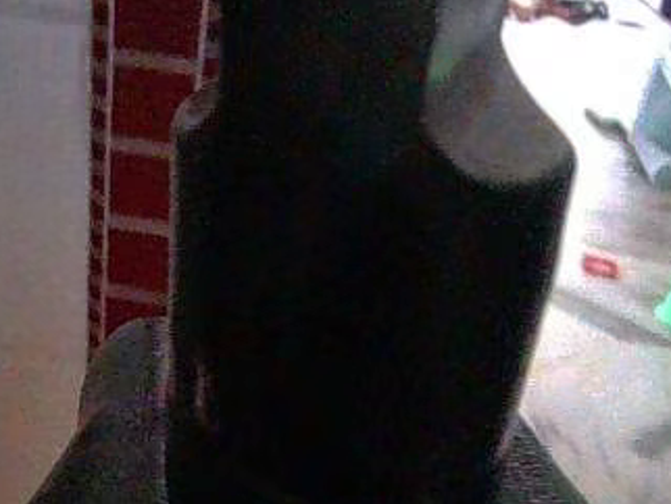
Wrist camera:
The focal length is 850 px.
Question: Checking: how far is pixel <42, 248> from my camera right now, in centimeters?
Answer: Around 51.1 cm.

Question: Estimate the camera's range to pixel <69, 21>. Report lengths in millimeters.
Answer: Around 441 mm.

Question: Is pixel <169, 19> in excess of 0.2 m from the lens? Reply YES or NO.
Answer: YES.

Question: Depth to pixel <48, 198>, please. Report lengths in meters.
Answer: Around 0.494 m.

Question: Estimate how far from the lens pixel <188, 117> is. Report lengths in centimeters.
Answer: Around 6.4 cm.

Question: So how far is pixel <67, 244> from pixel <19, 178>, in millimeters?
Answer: Around 49 mm.

